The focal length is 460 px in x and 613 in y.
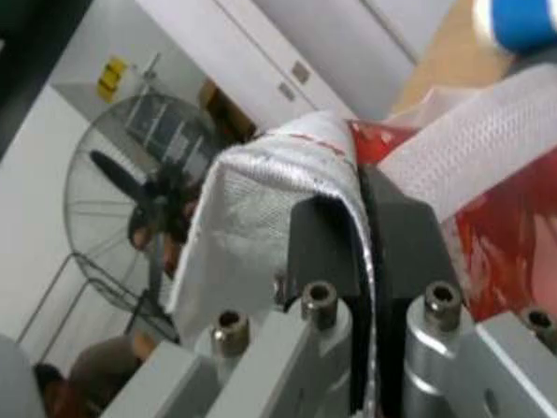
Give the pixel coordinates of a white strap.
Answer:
(501, 129)

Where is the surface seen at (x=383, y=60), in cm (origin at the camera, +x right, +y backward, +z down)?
(30.8, -128.5, -32.6)

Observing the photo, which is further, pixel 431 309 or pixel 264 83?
pixel 264 83

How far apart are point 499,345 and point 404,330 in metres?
0.024

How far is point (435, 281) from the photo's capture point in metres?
0.091

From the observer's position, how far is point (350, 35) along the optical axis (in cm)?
126.7

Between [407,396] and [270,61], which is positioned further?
[270,61]

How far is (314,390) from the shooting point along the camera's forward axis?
3.40 inches

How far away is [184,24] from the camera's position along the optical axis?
1.240 m

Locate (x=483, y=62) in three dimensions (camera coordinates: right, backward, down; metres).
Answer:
(0.314, -0.659, -0.168)

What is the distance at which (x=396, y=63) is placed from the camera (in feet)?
4.216

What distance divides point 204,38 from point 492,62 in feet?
2.609

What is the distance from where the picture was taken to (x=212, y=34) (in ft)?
3.825

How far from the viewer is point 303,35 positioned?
1.264m

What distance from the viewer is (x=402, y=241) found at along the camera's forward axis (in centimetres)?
10.5

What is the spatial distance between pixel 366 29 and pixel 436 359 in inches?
49.80

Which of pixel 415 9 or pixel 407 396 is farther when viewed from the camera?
pixel 415 9
